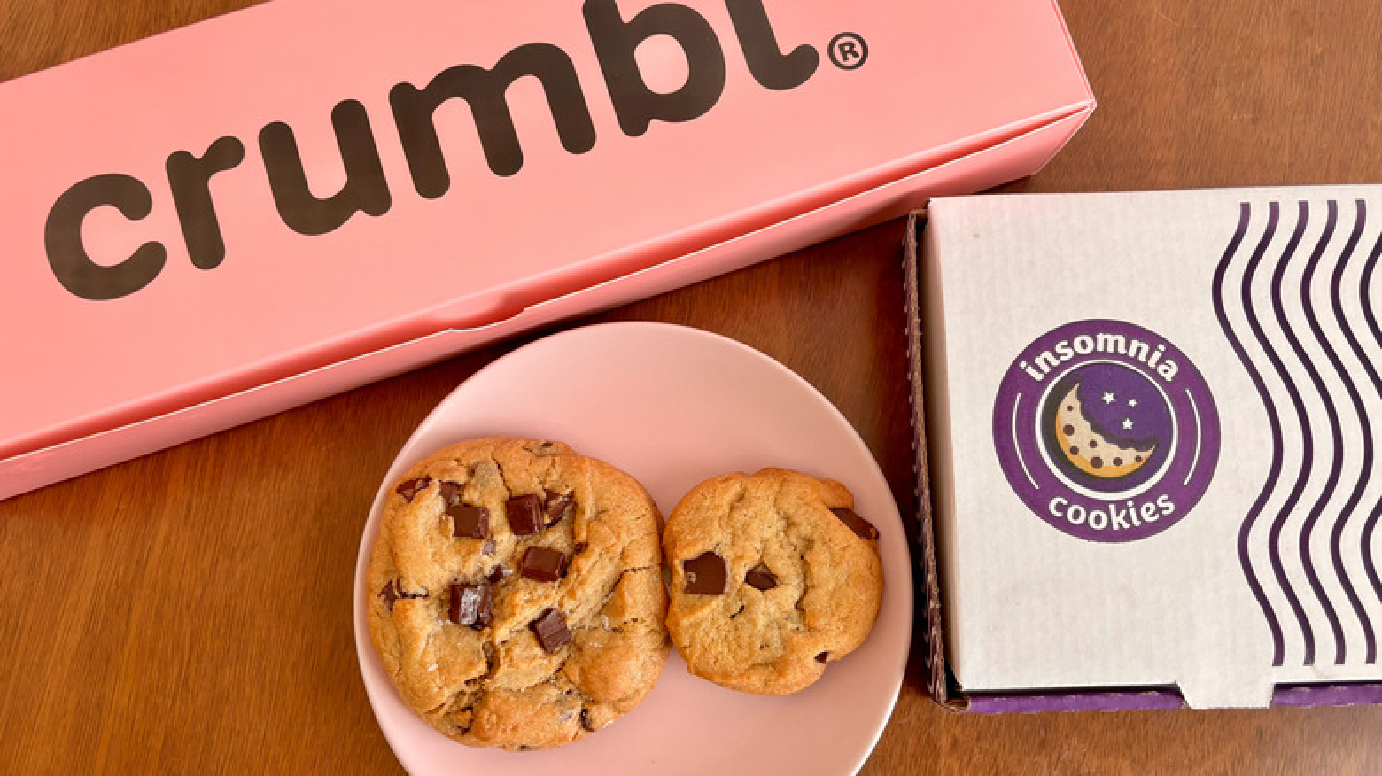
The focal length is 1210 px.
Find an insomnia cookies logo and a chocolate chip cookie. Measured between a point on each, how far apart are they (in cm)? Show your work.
Insomnia cookies logo: at (1106, 431), depth ~ 40.7 cm
Chocolate chip cookie: at (518, 594), depth ~ 42.1 cm
Gap in the image plane ~ 20.8 cm
Depth gap = 42.1 - 40.7 = 1.4 cm
Total distance = sqrt(gap in the image plane**2 + depth gap**2) = sqrt(20.8**2 + 1.4**2) = 20.8 cm
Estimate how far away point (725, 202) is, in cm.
42.1
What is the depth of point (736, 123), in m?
0.428
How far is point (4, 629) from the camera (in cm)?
46.3
